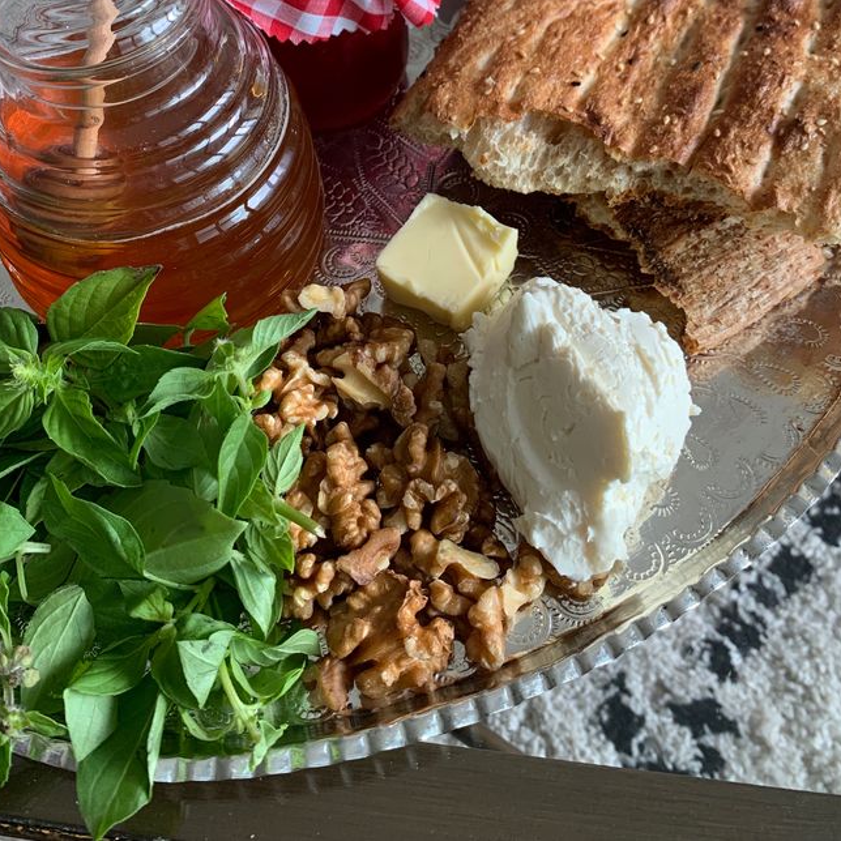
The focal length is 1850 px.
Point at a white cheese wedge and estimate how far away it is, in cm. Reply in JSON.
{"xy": [579, 418], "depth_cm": 46.7}
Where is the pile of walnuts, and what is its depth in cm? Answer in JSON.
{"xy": [389, 503], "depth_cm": 47.4}
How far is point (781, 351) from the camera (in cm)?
52.7
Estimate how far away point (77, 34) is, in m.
0.46
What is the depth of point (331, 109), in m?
0.59
